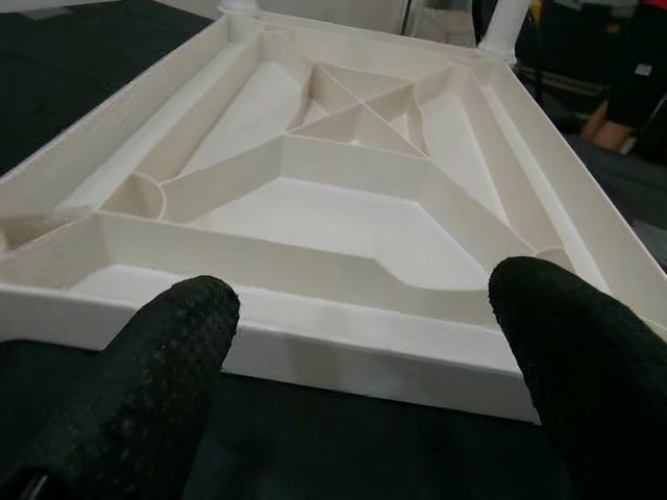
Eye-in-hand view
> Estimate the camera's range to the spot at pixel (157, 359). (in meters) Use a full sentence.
The camera sees the spot at pixel (157, 359) at a depth of 0.065 m.
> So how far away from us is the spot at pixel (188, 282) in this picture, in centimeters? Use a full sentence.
The depth of the spot at pixel (188, 282) is 8.8 cm.
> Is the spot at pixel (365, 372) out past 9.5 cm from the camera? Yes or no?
Yes.
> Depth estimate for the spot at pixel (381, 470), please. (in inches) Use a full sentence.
The range from the camera to the spot at pixel (381, 470) is 6.0 in.
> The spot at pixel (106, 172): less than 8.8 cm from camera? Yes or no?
No.
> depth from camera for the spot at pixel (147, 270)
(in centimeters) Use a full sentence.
The z-distance from the camera to the spot at pixel (147, 270) is 17.4 cm.
